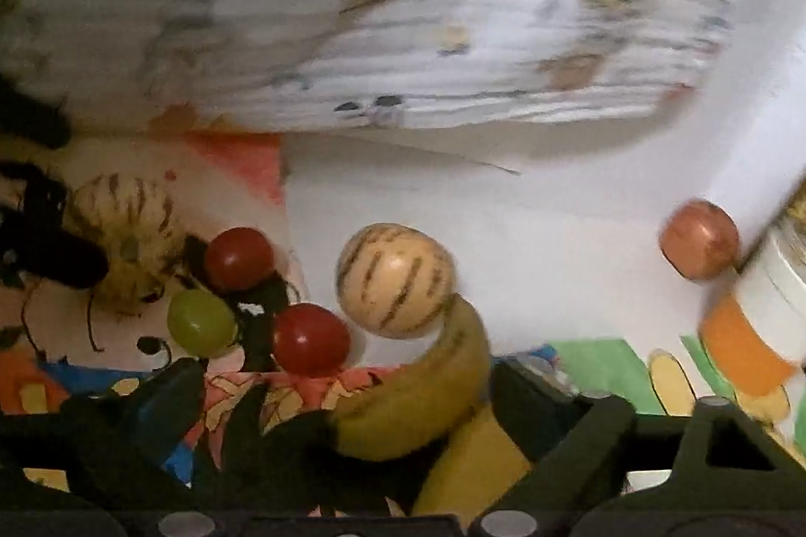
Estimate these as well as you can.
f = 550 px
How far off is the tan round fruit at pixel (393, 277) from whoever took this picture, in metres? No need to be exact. 0.22 m.
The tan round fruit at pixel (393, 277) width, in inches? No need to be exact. 2 in.
